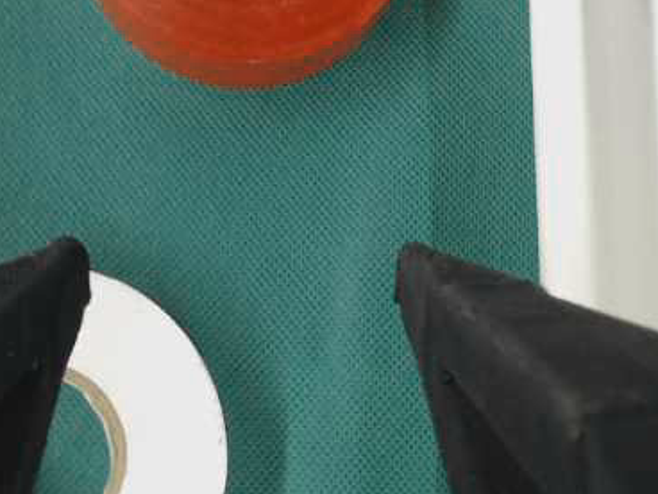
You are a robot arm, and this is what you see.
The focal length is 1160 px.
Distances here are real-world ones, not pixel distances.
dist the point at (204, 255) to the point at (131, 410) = 0.041 meters
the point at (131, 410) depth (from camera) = 0.224 meters
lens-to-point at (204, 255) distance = 0.249 meters
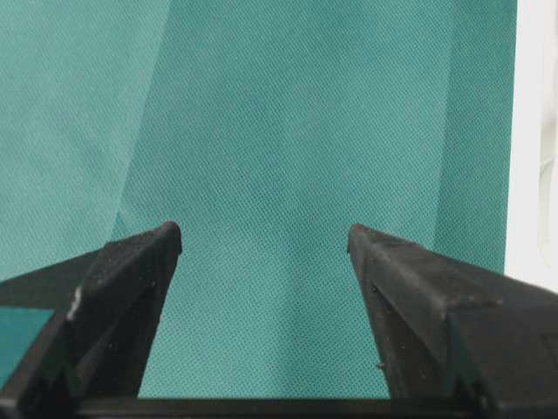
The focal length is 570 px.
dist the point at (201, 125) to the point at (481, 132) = 0.124 meters
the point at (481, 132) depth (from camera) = 0.254 meters
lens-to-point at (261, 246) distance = 0.233 meters
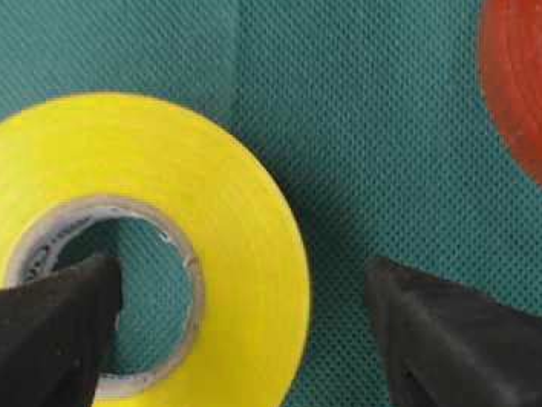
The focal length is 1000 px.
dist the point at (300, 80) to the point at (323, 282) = 0.040 meters
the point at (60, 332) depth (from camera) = 0.120 meters
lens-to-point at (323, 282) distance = 0.193 meters
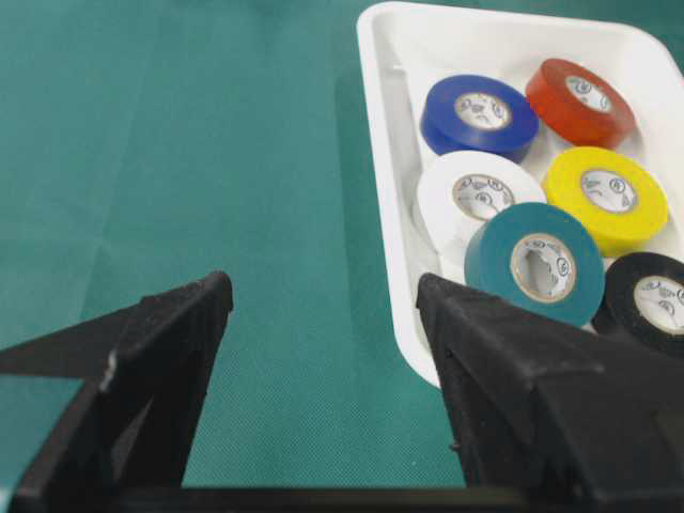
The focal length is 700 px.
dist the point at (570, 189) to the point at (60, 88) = 0.319 meters
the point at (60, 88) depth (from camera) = 0.435 meters
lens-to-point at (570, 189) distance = 0.409 meters
